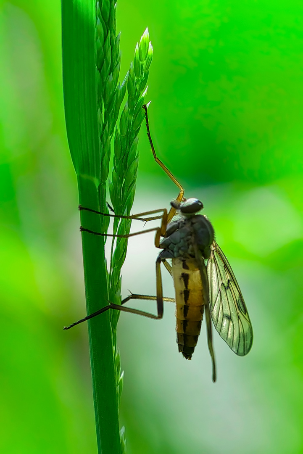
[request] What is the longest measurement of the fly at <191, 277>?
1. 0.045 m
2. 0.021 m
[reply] 2
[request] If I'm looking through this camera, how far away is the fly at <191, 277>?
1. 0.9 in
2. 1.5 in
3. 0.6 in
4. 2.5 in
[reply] 2
